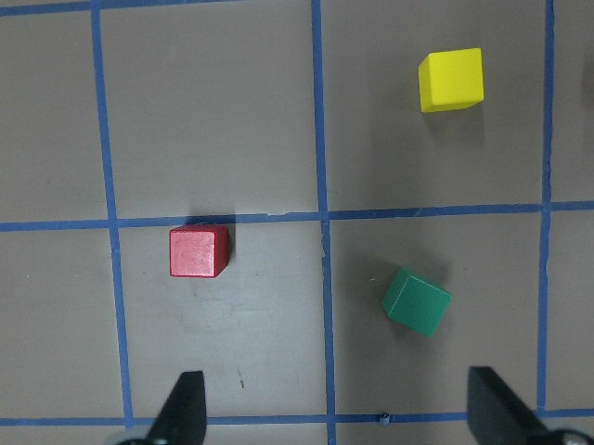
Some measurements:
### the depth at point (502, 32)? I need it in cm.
45 centimetres

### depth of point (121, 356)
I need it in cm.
50 centimetres

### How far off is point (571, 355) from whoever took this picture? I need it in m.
0.48 metres

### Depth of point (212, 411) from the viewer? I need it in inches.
20 inches

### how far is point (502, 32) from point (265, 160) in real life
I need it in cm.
28 centimetres

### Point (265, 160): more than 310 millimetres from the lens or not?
yes

